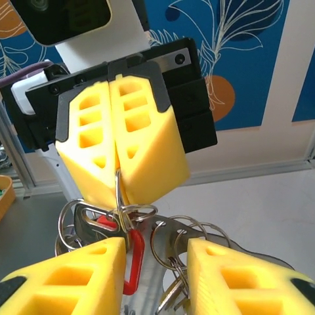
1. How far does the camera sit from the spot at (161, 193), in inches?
4
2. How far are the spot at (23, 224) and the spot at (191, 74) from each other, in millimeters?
749
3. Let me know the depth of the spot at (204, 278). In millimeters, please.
67
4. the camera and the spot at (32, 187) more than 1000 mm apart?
no
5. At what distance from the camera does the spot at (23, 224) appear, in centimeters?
73
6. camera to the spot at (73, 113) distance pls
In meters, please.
0.11
